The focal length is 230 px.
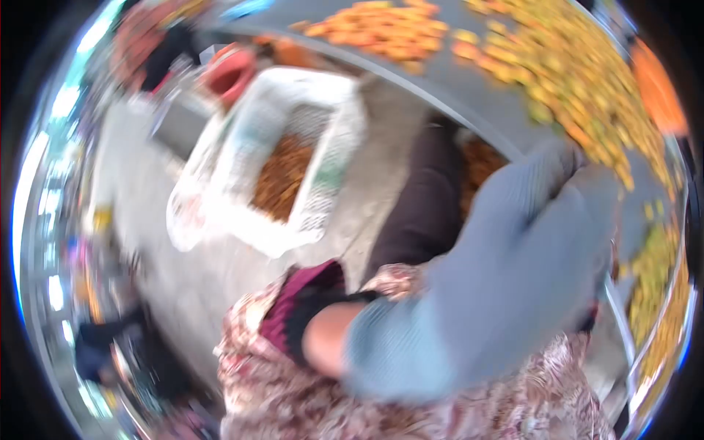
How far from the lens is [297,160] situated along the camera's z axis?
79.1 centimetres

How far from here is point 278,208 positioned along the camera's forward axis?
81.7cm

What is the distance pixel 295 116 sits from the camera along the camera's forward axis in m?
0.83

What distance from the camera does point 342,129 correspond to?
0.58 meters

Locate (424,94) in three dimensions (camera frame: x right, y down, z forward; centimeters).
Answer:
(11.0, -24.0, 32.4)

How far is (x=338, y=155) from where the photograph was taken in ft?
2.09

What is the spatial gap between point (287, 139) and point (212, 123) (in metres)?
0.31

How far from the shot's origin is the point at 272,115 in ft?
2.27

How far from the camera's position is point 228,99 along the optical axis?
0.55 meters

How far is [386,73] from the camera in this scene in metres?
0.33

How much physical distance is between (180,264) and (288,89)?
1201 mm

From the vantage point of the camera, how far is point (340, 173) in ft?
2.17

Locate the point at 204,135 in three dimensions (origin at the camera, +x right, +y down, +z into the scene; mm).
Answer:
(-533, -340, 584)

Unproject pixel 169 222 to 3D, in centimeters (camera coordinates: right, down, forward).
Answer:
(-84.5, -5.3, 73.6)
